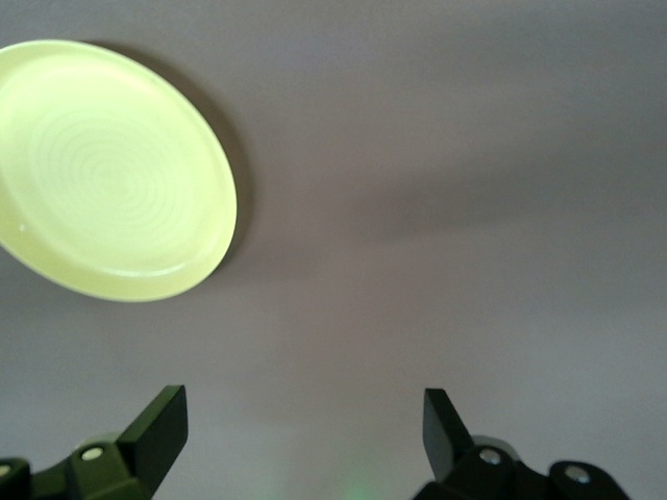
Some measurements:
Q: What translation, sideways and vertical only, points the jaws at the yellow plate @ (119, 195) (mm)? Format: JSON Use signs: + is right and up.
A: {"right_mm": -145, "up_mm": 85}
